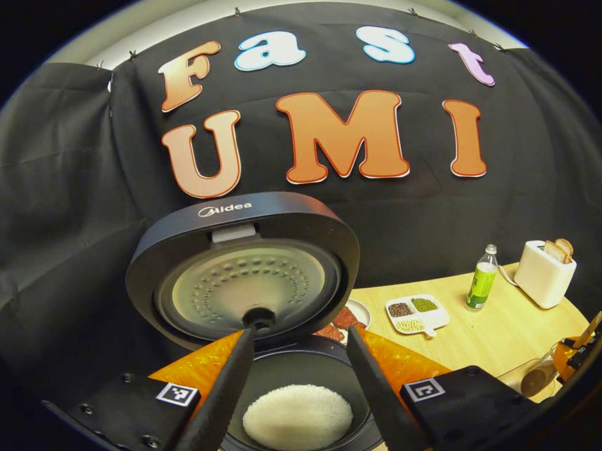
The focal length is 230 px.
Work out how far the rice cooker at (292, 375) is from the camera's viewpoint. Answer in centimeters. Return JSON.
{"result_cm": 28.8}
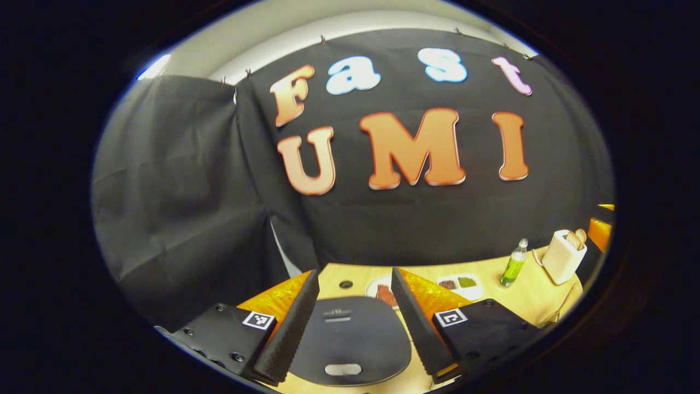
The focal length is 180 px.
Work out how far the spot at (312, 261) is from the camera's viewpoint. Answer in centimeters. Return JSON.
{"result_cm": 105.4}
